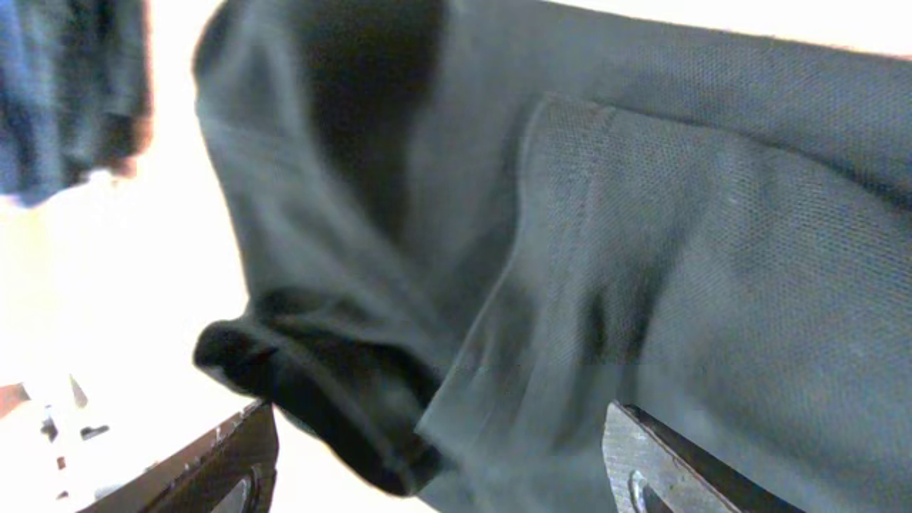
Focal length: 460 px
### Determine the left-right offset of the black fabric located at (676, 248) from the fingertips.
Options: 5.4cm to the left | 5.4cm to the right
5.4cm to the right

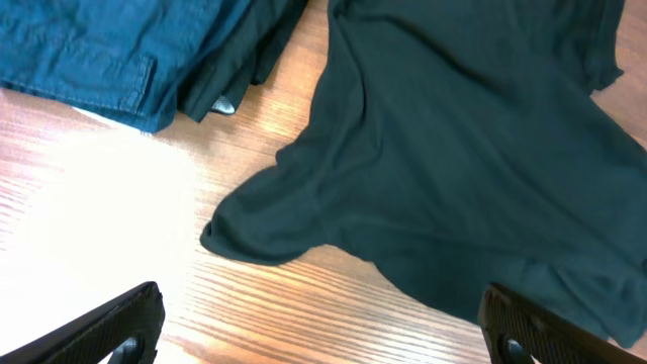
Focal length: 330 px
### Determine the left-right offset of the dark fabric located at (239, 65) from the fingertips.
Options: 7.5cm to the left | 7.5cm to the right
7.5cm to the left

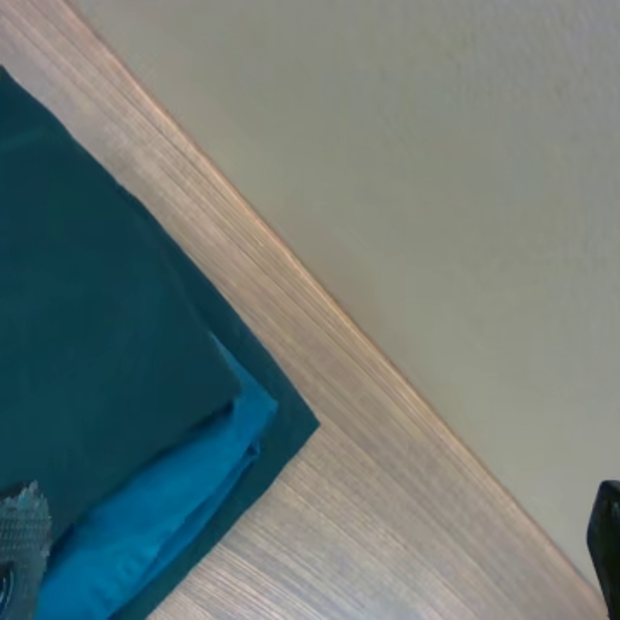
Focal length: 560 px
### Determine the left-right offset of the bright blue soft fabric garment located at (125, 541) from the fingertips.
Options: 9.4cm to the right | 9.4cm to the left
9.4cm to the left

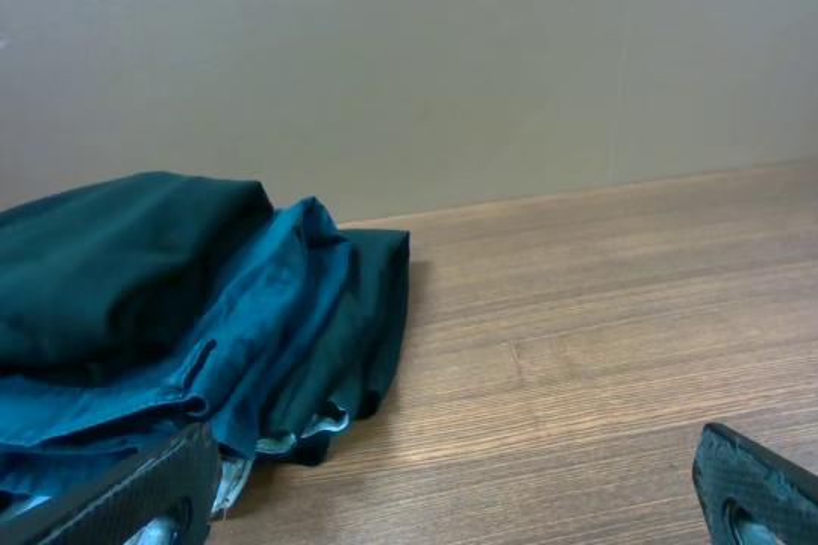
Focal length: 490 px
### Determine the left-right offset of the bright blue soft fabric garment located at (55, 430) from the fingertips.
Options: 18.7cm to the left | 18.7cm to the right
18.7cm to the left

